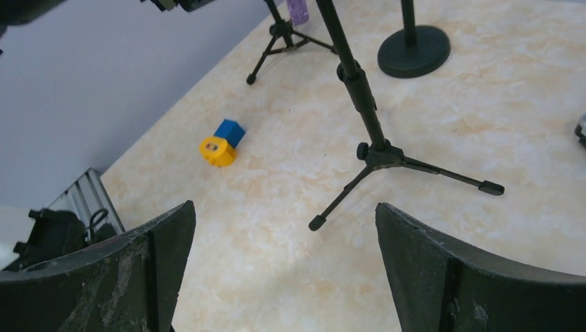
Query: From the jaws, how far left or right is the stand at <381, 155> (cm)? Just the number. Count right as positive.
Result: 10.2
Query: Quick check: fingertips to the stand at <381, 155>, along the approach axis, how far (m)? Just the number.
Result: 0.142
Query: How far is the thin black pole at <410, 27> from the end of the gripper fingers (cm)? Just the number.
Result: 41.4
